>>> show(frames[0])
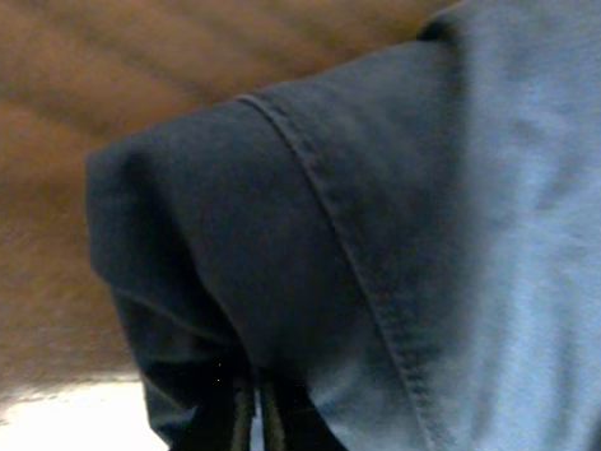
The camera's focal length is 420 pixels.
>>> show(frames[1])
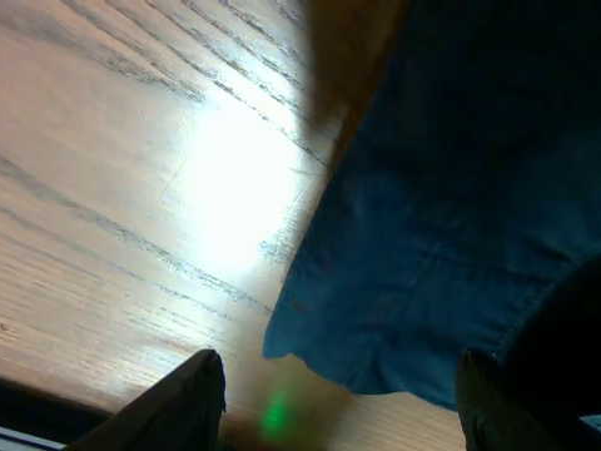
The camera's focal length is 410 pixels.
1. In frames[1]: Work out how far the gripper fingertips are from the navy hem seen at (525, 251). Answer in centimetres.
approximately 8.9cm
